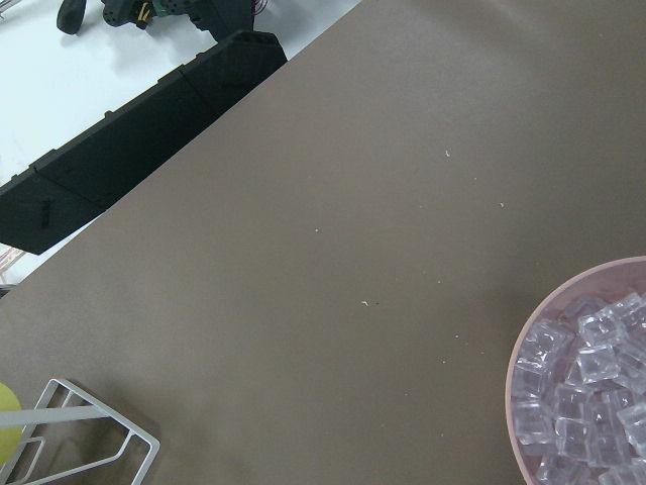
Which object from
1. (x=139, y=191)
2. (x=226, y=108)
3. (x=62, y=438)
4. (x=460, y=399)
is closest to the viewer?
(x=460, y=399)

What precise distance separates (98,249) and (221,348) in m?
0.182

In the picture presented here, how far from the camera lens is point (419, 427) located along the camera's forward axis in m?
0.398

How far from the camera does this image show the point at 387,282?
436 millimetres

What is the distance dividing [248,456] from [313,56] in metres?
0.414

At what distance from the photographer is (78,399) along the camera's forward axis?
461 mm

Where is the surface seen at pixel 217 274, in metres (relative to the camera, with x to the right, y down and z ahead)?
(-0.107, 0.029, 0.472)

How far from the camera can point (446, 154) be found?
0.459 m

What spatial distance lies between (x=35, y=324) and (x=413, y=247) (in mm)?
403

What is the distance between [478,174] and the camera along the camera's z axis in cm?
44.7

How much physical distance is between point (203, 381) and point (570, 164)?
0.398 metres

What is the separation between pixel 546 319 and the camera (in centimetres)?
33.3

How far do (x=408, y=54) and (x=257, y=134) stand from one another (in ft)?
0.594

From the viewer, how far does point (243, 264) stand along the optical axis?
470 millimetres

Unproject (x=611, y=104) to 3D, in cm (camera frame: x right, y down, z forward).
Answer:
(27.1, -13.2, 44.0)

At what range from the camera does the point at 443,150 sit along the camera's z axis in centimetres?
46.1

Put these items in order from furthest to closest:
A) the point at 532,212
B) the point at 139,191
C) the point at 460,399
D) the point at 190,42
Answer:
the point at 190,42 > the point at 139,191 > the point at 532,212 > the point at 460,399

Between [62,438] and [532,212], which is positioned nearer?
[532,212]

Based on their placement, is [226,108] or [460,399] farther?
[226,108]

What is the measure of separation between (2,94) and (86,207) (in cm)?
33.9

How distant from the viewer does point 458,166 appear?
17.84 inches

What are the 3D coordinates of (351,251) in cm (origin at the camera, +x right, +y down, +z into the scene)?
(2.7, 0.6, 45.1)
